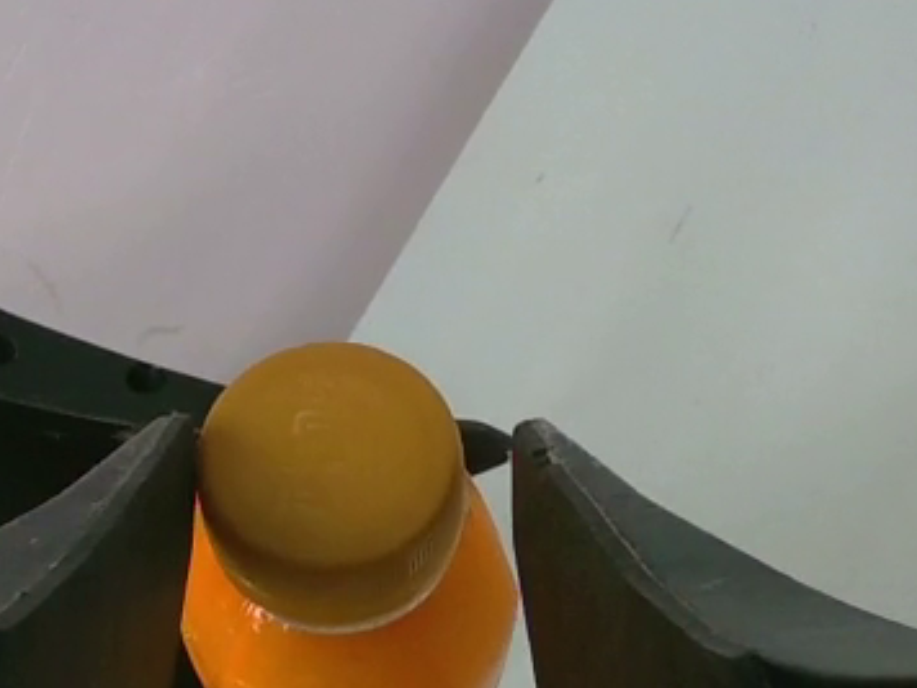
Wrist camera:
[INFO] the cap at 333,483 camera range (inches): 5.6
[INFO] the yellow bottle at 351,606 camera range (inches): 5.7
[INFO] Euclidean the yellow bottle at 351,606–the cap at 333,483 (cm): 1.9
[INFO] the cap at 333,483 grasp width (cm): 3.8
